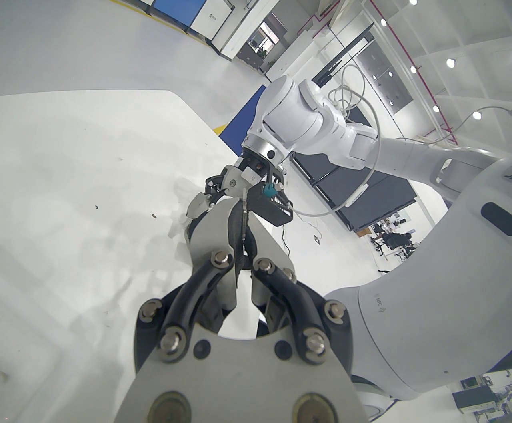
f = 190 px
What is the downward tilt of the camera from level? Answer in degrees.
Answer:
27
